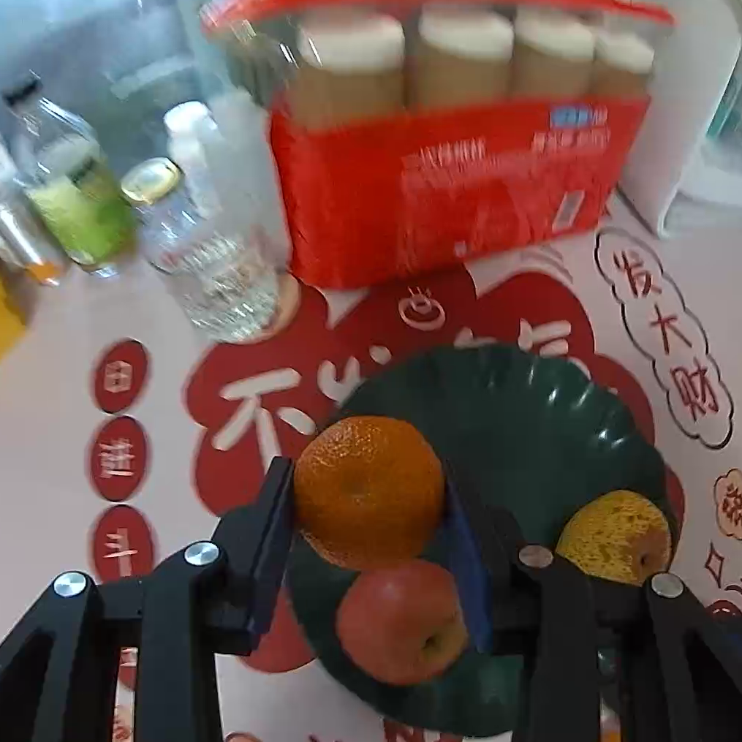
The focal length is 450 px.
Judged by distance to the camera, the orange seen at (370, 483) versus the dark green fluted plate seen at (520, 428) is closer.
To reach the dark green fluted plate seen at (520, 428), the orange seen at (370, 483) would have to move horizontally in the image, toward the right.
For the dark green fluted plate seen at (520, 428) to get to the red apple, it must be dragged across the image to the left.
